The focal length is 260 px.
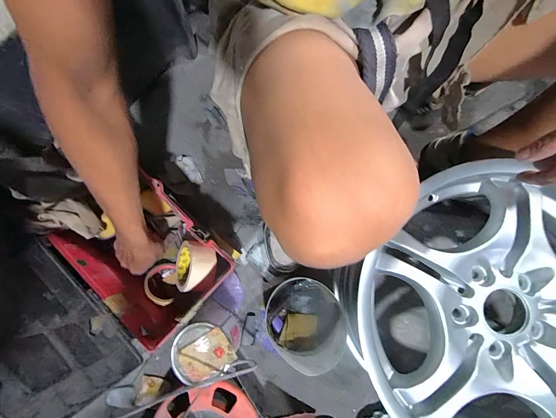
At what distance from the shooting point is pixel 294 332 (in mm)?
530

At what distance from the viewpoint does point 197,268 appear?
493mm

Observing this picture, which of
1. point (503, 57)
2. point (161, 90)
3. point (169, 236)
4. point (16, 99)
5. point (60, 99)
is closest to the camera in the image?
point (60, 99)

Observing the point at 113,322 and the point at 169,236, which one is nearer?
the point at 113,322

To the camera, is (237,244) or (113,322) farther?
(237,244)

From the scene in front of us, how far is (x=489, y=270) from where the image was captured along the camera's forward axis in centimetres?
43.1

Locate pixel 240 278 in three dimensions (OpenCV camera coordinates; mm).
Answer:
(-87, 158, 601)

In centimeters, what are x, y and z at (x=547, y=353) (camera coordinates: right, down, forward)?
(41.9, 22.5, 40.9)

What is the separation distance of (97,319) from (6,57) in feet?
1.32

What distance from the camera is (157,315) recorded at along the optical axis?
0.50 m

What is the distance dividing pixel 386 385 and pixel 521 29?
48.6 centimetres

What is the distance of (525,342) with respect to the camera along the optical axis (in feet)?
1.35

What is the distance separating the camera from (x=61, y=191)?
433mm

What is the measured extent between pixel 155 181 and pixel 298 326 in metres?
0.40

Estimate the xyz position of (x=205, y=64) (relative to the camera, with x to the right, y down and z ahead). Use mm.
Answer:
(-194, -386, 701)

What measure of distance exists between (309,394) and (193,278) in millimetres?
343

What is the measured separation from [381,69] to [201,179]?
0.47 m

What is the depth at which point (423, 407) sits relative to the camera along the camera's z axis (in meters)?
0.39

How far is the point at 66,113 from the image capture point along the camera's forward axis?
0.26 meters

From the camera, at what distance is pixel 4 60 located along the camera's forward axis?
366 mm

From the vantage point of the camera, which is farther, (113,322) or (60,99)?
(113,322)

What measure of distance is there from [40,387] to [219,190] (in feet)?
1.48

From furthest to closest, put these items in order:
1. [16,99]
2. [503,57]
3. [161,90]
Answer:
[161,90] → [16,99] → [503,57]
